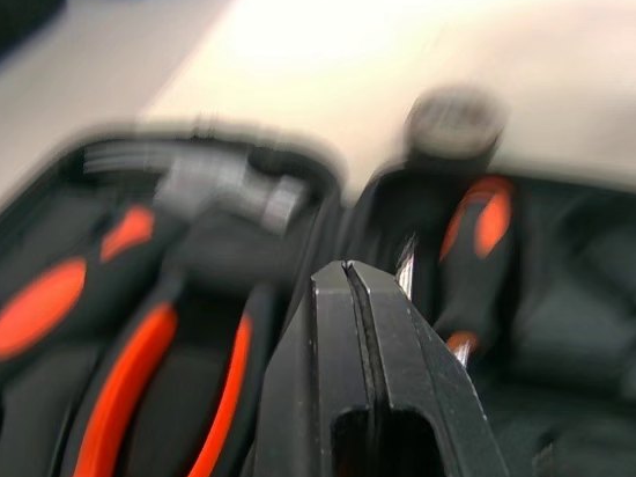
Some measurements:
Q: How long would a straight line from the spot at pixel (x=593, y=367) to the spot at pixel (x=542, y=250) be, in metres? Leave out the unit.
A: 0.045
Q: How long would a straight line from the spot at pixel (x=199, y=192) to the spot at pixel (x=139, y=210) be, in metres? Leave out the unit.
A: 0.026
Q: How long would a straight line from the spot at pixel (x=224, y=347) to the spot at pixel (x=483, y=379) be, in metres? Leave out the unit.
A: 0.086
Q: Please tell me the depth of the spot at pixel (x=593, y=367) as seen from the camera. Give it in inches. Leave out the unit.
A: 5.7
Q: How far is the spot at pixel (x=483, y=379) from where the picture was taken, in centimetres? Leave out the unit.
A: 14.7
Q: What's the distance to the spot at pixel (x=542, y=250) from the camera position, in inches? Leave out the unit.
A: 6.7
